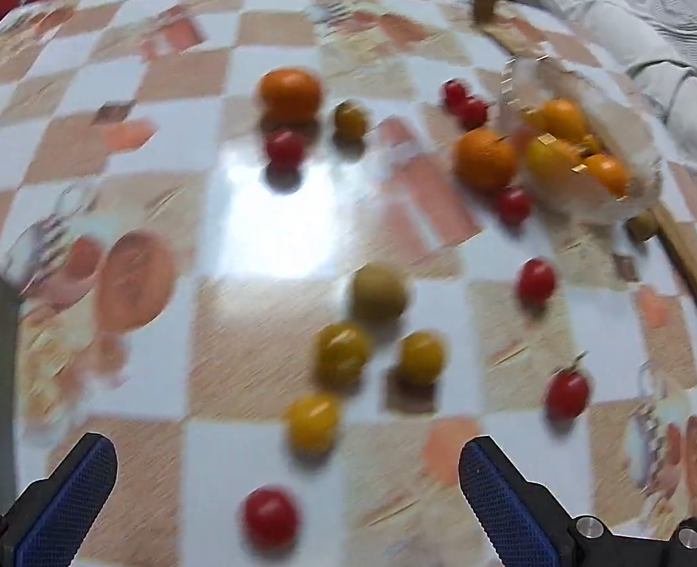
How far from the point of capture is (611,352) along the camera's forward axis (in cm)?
19.8

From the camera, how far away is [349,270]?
0.19 m

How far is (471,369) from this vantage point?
0.18 meters

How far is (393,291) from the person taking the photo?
0.17 metres

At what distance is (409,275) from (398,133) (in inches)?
3.91

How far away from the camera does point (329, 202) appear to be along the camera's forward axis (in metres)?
0.21

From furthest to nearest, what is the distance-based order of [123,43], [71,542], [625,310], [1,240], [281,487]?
[123,43] > [625,310] > [1,240] > [281,487] > [71,542]

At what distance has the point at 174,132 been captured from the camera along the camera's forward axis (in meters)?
0.22

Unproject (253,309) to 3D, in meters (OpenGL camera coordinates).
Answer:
(-0.042, -0.011, -0.178)

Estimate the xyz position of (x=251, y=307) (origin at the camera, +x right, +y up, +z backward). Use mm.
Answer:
(-43, -10, -178)

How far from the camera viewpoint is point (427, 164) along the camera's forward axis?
23.3 centimetres

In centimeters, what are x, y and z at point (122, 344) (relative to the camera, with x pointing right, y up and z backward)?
(-9.9, -2.6, -16.1)

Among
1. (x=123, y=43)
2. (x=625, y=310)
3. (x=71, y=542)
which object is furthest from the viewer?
(x=123, y=43)

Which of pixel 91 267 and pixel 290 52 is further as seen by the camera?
pixel 290 52

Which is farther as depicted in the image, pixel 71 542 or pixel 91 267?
pixel 91 267

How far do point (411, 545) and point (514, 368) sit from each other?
93 millimetres

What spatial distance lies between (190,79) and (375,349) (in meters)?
0.22

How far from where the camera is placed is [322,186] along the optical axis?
0.705 feet

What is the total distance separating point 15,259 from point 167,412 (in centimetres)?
12.7

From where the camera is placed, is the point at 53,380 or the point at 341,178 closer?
the point at 53,380

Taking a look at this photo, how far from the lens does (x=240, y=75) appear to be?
25.3 cm

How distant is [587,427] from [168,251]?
227mm

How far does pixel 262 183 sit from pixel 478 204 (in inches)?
4.74
